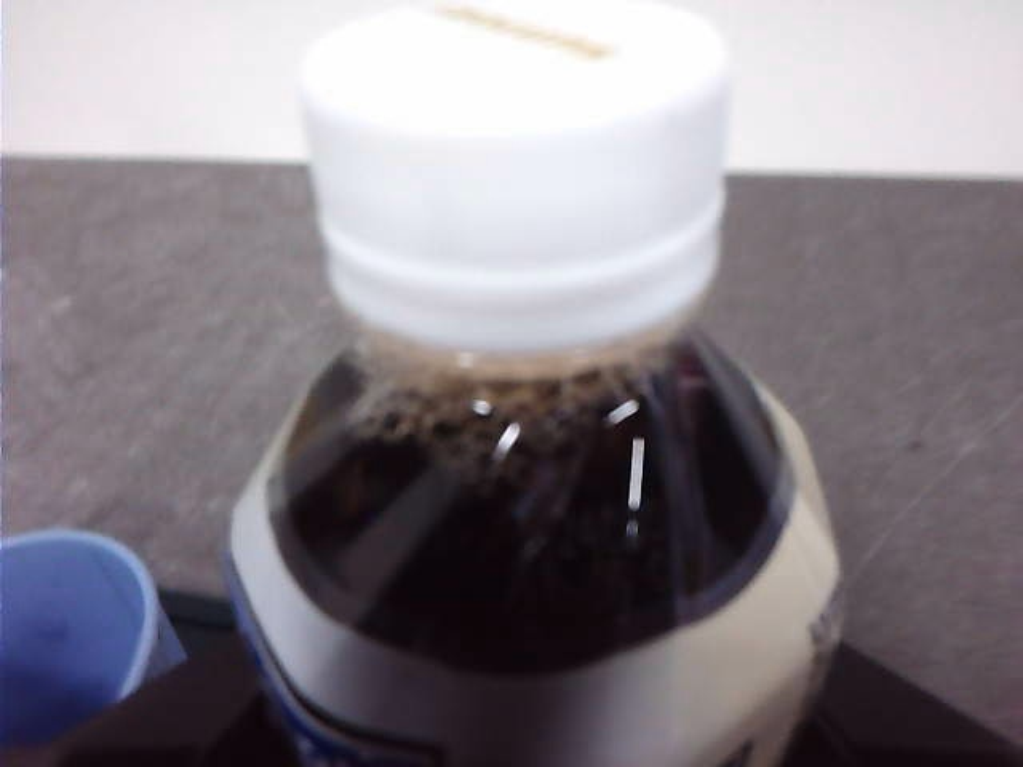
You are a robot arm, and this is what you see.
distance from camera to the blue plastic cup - 20.2 centimetres.
